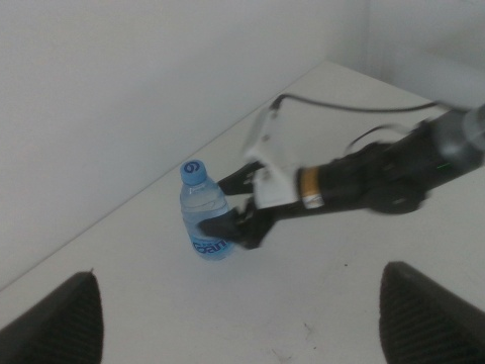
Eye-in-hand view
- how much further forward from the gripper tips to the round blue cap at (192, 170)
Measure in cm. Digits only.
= 42.0
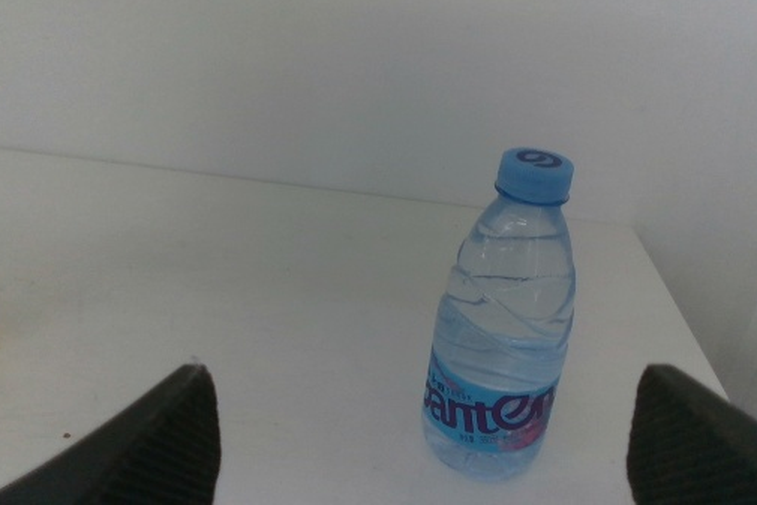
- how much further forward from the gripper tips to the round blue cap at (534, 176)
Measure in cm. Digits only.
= 17.1
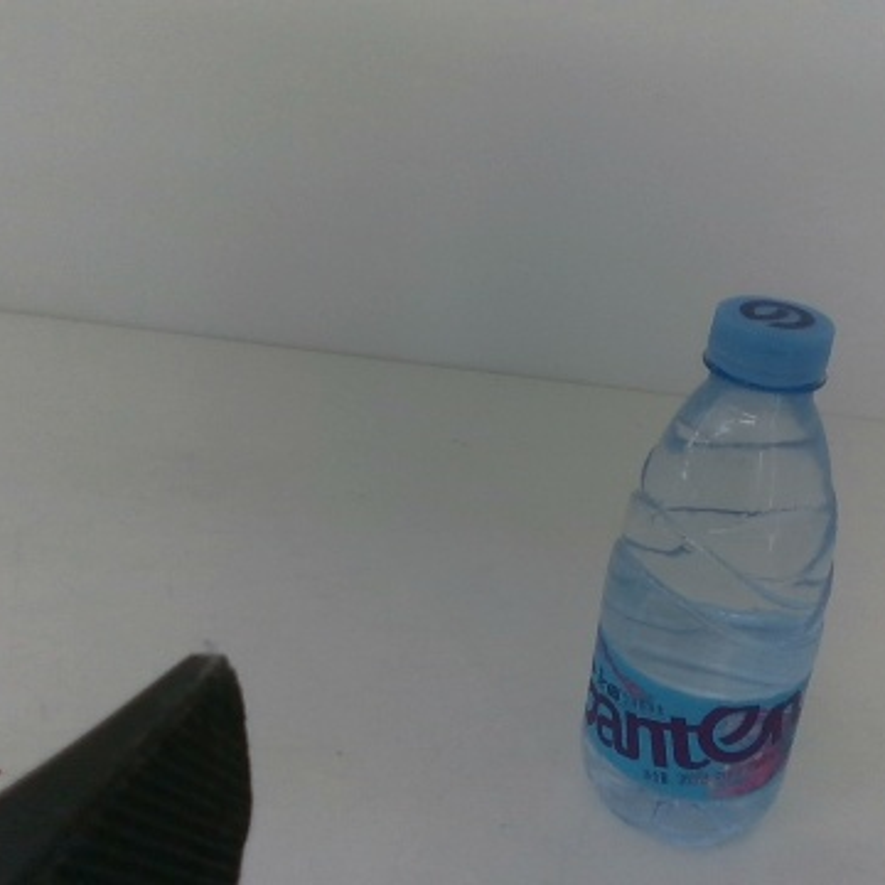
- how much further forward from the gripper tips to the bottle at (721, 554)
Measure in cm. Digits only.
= 17.2
